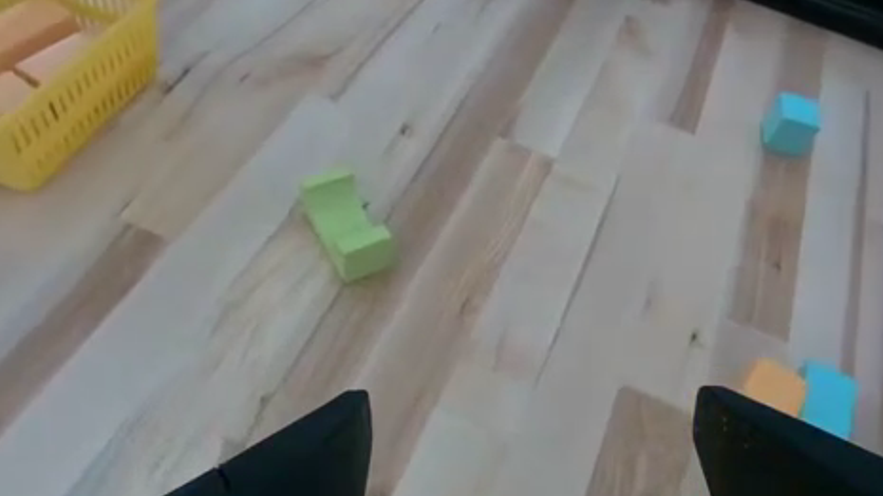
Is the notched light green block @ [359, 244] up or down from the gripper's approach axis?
down
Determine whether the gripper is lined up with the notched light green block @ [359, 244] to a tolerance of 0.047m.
No
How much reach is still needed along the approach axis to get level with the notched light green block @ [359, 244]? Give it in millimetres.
228
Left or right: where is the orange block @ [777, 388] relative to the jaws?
right
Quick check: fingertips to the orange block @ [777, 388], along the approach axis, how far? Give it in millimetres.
193
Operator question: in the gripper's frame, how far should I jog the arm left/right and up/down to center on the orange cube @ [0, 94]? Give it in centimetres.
28.1 to the left, then 5.3 up
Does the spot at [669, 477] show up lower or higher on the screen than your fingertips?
Lower
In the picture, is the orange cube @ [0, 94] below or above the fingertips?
Above
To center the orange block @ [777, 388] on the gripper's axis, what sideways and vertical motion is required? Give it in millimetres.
147 to the right, then 93 down
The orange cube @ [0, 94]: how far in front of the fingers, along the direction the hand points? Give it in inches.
10.6
